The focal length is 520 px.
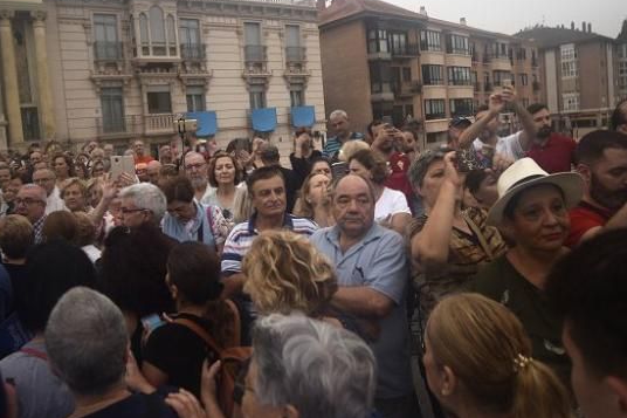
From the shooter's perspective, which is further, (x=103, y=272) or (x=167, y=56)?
(x=167, y=56)

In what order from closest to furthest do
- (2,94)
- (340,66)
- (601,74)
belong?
(2,94)
(340,66)
(601,74)

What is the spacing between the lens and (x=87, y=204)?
644 cm

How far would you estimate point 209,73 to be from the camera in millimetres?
31649

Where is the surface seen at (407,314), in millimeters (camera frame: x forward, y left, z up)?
(3286, -568, -636)

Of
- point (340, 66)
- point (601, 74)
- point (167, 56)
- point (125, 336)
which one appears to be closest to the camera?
point (125, 336)

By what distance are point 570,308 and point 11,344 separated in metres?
3.21

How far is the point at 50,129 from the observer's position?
26271 mm

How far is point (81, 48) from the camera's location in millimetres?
27498

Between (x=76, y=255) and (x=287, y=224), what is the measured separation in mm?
1696

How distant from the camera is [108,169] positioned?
10.8 meters

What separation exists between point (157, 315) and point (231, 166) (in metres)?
3.25

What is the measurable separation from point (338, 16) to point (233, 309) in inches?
1588

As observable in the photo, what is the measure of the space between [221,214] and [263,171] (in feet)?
5.46

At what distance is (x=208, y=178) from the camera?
22.9 feet

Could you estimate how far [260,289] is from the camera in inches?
101

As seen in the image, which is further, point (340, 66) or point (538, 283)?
point (340, 66)

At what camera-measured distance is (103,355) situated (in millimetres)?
1852

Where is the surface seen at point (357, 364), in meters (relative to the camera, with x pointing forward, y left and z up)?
(1.58, -0.12, -0.45)

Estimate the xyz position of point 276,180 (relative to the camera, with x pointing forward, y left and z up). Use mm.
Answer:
(3875, 285, 218)

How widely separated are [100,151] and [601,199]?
11.7 meters

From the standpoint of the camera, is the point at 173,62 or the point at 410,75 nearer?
the point at 173,62

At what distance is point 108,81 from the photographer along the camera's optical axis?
2829cm
